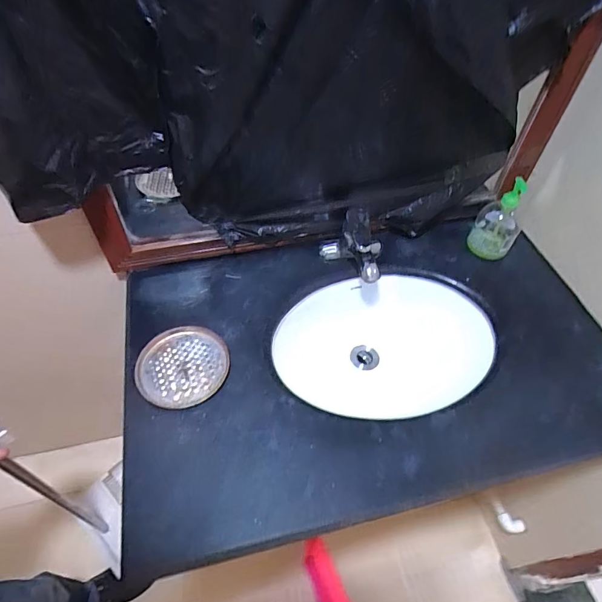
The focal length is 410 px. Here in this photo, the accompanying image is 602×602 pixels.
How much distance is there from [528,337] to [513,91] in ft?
1.390

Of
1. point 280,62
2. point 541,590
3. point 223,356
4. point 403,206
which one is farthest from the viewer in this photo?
point 541,590

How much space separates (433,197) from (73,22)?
2.132 feet

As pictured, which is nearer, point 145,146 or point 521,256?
point 145,146

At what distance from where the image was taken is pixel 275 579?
1.124m

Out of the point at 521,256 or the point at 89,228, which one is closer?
the point at 89,228

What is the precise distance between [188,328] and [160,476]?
9.26 inches

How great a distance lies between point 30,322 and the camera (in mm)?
875

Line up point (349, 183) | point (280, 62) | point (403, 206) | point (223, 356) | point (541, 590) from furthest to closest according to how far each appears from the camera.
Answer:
point (541, 590) → point (403, 206) → point (349, 183) → point (223, 356) → point (280, 62)

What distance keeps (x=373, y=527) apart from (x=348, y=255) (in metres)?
0.878

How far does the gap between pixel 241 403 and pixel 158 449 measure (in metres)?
0.134

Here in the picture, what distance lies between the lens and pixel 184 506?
55.4cm

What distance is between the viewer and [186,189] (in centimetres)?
64.4

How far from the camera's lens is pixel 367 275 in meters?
0.752

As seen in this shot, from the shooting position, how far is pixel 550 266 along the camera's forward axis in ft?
2.723

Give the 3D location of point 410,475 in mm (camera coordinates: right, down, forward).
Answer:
(153, 243, 574)

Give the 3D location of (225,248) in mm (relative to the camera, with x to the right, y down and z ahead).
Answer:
(-147, -103, 803)

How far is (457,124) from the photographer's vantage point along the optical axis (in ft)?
2.312

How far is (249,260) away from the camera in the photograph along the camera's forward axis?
2.695 feet

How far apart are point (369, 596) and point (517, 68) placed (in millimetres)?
1283

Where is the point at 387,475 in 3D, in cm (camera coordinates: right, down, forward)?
(12.0, 24.3, 57.4)

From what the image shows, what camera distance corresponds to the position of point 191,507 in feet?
1.814
